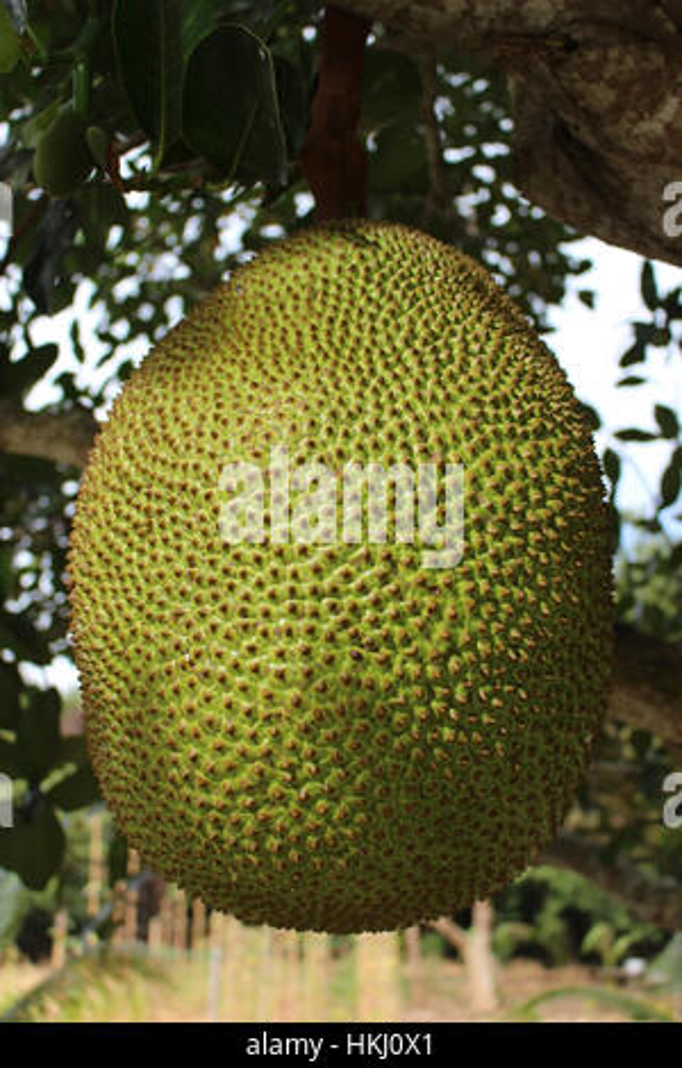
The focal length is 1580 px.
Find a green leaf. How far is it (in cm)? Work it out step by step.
Position in the image: (235, 107)
Edge pixels: (219, 28), (251, 180)
Span in pixels = sqrt((251 - 219)^2 + (180 - 28)^2) = 155 px
True span ≈ 8.9 cm
Depth = focal length * true span / span in pixels = 1580 * 8.9 / 155 = 90.7 cm
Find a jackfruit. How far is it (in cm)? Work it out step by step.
Position in the image: (337, 637)
Edge pixels: (323, 930), (358, 221)
Span in pixels = sqrt((358 - 323)^2 + (930 - 221)^2) = 710 px
True span ≈ 39.4 cm
Depth = focal length * true span / span in pixels = 1580 * 39.4 / 710 = 87.7 cm
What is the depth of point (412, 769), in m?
0.848
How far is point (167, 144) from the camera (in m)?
0.923
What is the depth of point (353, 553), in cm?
85.9
